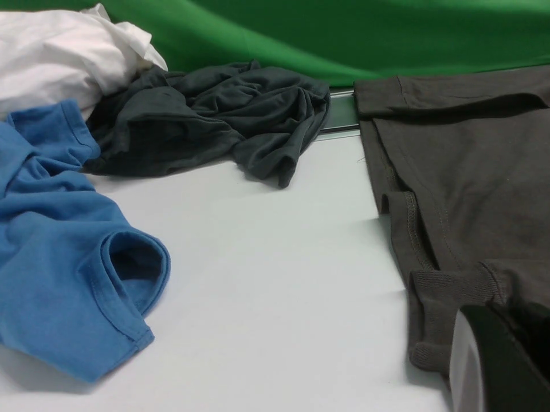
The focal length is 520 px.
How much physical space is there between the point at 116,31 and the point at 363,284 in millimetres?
358

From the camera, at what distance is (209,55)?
599 mm

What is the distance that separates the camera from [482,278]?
32.9 centimetres

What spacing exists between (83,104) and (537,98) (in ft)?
1.494

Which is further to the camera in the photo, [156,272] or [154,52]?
[154,52]

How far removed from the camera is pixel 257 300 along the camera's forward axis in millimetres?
341

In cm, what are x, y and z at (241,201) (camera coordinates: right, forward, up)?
(-2.8, 44.1, 0.4)

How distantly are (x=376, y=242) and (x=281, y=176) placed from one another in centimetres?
12.1

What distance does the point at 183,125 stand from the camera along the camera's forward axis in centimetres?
48.5

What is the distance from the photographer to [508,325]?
100 mm

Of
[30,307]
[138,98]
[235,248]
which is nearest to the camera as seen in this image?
[30,307]

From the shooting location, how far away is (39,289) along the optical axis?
0.315 m

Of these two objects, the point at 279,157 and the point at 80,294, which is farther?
the point at 279,157

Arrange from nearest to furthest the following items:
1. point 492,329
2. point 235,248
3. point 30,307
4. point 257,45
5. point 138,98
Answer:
point 492,329
point 30,307
point 235,248
point 138,98
point 257,45

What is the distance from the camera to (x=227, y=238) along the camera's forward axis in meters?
0.398

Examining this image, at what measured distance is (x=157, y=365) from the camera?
304mm

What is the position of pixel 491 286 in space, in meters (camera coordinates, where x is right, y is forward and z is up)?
(0.138, 0.323, -0.051)

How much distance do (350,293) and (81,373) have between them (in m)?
0.166

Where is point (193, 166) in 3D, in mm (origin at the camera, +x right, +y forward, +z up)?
(-78, 499, 37)

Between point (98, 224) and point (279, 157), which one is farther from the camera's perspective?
point (279, 157)

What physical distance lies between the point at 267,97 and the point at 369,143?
0.362 feet

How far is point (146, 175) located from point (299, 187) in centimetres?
14.8

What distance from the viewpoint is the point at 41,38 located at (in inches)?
19.38
